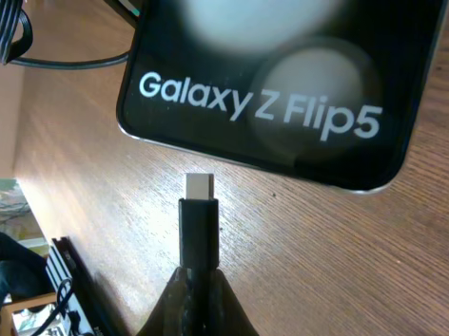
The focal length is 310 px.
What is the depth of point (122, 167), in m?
0.35
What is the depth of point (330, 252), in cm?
17.8
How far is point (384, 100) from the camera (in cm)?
6.3
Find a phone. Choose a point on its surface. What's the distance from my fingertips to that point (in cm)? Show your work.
Where the fingertips would meet: at (203, 282), depth: about 9.5 cm
Phone: at (274, 85), depth: about 7.2 cm
Forward = object depth - fingertip depth = 7.2 - 9.5 = -2.3 cm
Right of the fingertips: about 1.6 cm
Down from the fingertips: about -5.4 cm
Distance = sqrt(forward^2 + right^2 + down^2) = sqrt((-2.3)^2 + 1.6^2 + (-5.4)^2) = 6.1 cm
